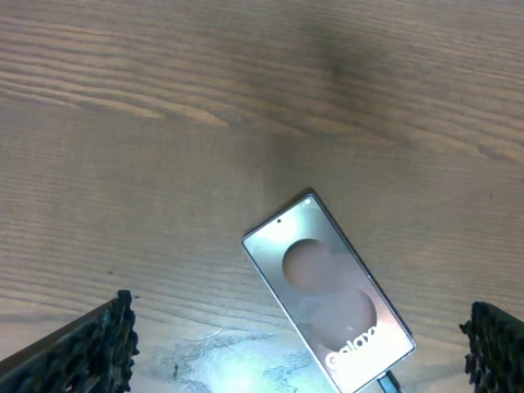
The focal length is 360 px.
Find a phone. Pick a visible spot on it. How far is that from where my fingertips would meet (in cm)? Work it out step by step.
Where the fingertips would meet: pixel (307, 322), depth: about 9.5 cm
Phone: pixel (347, 322), depth: about 30.4 cm
Forward = object depth - fingertip depth = 30.4 - 9.5 = 20.9 cm
Right of the fingertips: about 3.3 cm
Down from the fingertips: about 7.4 cm
Straight-line distance = sqrt(forward^2 + right^2 + down^2) = sqrt(20.9^2 + 3.3^2 + 7.4^2) = 22.4 cm
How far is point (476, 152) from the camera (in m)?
0.345
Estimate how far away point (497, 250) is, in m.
0.332
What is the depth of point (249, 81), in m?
0.341
